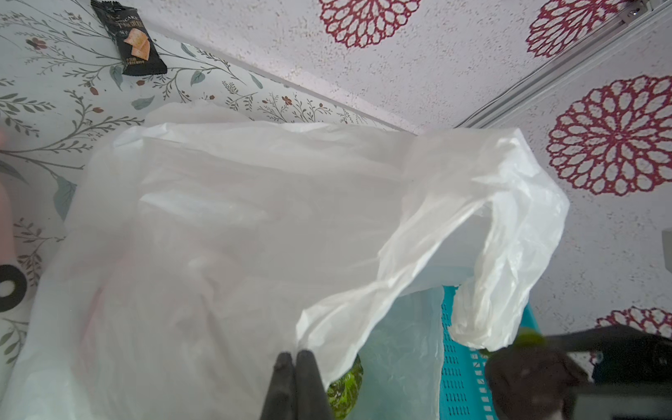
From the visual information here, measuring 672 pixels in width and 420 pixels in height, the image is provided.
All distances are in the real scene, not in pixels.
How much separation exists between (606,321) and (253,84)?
2.483ft

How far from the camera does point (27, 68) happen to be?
0.776 ft

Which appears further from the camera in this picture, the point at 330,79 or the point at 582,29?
the point at 582,29

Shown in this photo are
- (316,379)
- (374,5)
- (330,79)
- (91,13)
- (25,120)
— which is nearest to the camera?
(316,379)

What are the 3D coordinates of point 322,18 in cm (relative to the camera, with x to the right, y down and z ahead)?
(-2.5, -28.7, 44.2)

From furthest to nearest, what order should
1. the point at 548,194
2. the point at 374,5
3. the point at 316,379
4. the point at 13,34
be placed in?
the point at 374,5 → the point at 13,34 → the point at 548,194 → the point at 316,379

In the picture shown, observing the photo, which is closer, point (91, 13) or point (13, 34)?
point (13, 34)

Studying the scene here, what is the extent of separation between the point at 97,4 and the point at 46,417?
0.378 m

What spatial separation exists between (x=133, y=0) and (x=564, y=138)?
0.836 m

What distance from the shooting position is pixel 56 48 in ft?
0.856

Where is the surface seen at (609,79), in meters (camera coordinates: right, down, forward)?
(0.534, -0.241, 0.617)

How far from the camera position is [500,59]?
0.608 meters

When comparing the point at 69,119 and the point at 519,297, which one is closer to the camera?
the point at 519,297

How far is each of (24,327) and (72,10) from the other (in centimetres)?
33.5

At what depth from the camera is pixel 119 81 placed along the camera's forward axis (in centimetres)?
28.9

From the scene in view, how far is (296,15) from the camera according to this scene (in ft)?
1.396

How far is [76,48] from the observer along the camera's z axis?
10.80 inches

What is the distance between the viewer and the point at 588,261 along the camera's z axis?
615 mm

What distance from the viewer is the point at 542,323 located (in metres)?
0.658

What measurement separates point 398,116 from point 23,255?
679 mm

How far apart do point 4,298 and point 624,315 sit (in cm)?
85.6

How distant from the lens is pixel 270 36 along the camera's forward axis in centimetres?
44.0

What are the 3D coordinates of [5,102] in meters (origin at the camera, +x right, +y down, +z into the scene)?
(-0.301, -0.093, 0.215)
